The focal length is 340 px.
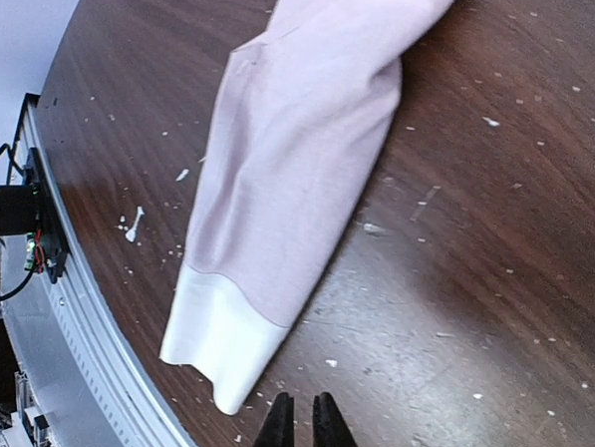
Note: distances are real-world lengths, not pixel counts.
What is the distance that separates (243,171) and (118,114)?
0.560 ft

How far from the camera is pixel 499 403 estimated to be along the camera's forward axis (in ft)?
0.38

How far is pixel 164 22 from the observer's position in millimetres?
217

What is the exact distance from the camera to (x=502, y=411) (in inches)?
4.55

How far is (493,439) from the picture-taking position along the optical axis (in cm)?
11.7

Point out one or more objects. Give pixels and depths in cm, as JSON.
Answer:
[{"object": "white waistband", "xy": [218, 337], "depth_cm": 18.2}]

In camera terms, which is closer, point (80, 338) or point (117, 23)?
point (117, 23)

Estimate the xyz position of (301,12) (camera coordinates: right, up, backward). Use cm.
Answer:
(0.2, 10.4, -14.6)

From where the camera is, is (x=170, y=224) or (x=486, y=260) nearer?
(x=486, y=260)

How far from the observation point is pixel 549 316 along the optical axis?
0.351 ft

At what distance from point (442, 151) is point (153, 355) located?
242 mm

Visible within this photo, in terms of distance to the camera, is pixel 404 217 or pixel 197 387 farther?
pixel 197 387

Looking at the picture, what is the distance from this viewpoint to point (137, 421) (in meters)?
0.26

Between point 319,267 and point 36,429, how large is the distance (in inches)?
30.54

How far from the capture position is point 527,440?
108mm

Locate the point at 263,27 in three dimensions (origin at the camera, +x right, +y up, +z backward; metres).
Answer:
(-0.019, 0.112, -0.171)

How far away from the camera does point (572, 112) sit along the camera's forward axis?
0.324ft

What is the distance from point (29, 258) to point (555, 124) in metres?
0.50
